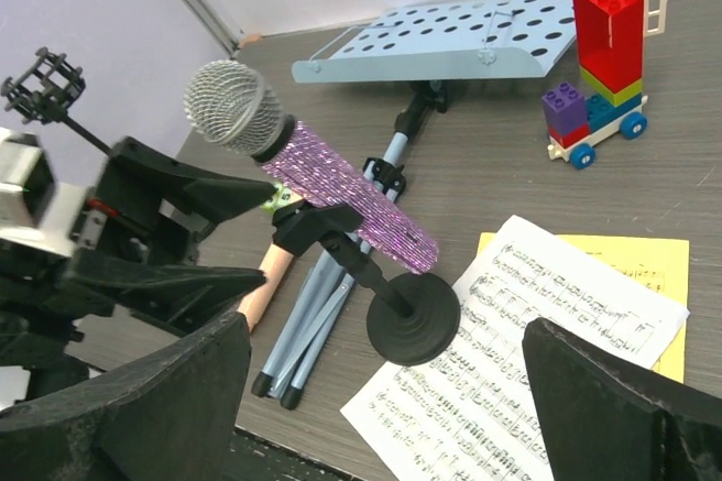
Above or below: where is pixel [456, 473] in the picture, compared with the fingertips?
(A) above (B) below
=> B
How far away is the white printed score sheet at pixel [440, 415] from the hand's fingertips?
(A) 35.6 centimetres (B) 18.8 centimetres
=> A
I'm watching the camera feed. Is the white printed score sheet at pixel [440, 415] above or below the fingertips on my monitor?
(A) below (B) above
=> A
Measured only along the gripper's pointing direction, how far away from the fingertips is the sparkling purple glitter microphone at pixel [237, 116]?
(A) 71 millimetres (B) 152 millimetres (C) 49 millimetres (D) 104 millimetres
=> B
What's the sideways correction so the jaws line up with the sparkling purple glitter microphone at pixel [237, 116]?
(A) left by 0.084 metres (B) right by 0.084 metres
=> A
